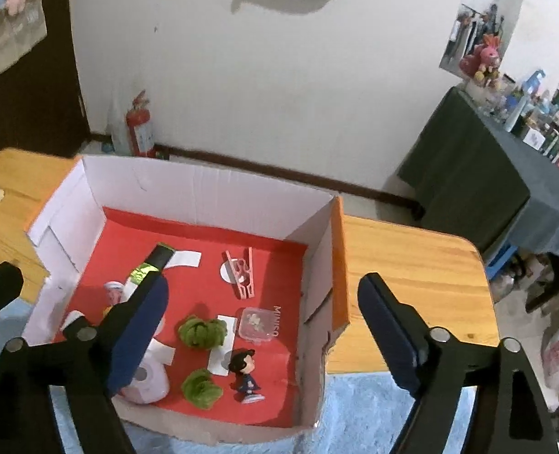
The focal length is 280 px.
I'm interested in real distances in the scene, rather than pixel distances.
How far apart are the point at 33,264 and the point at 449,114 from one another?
1.339 meters

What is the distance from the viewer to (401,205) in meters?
1.544

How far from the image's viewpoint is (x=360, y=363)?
0.896 feet

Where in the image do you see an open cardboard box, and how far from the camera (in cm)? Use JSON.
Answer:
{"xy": [195, 184], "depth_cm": 26.9}

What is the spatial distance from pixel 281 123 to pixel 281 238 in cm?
105.5

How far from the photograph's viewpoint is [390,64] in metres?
0.939

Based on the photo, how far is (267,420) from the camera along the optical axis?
0.213 m

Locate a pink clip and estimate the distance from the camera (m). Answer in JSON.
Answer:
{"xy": [242, 273], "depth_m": 0.312}

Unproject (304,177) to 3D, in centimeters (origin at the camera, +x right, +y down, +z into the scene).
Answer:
(13.4, -26.6, 149.0)

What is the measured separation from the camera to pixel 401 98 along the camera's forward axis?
1046 millimetres

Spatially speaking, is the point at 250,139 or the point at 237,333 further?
the point at 250,139

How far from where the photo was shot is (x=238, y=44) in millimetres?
960

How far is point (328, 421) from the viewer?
0.716 feet

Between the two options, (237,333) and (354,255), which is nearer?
(237,333)

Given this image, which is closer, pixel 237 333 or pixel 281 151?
pixel 237 333

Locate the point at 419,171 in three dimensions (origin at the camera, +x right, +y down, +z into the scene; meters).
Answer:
(0.678, -0.253, 1.216)

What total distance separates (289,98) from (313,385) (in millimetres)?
1157

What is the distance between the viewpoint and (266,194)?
26.9 cm

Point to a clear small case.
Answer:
(257, 321)

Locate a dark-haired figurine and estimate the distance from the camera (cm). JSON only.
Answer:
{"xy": [244, 374], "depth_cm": 23.1}

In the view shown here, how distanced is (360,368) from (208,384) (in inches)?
6.26
